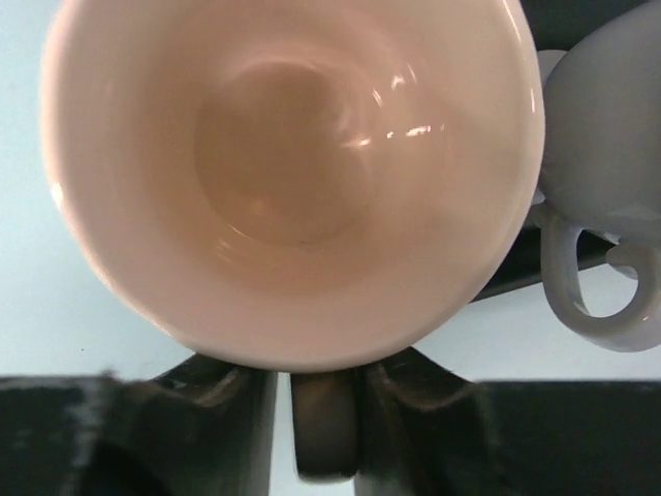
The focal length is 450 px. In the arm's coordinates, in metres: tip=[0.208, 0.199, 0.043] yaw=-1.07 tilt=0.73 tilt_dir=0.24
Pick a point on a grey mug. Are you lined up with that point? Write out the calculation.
Grey mug: at (655, 134)
Spot straight below the gripper: (292, 278)
Offset right in the image ~ 0.065 m
Offset up in the image ~ 0.051 m
Image right, in the arm's axes = (cos(yaw), sin(yaw)) = (cos(-1.07), sin(-1.07)) = (0.480, -0.877)
Image up, in the arm's axes = (-sin(yaw), cos(yaw)) = (0.877, 0.480)
Move = offset right * image right + offset up * image up = 0.065 * (0.480, -0.877) + 0.051 * (0.877, 0.480) = (0.076, -0.033) m
Goal = tip + move = (0.208, 0.199) + (0.076, -0.033) = (0.284, 0.166) m
Distance to move = sqrt(0.076**2 + (-0.033)**2) = 0.083 m
Lined up (within 0.02 m)? 0.083 >= 0.02, so no
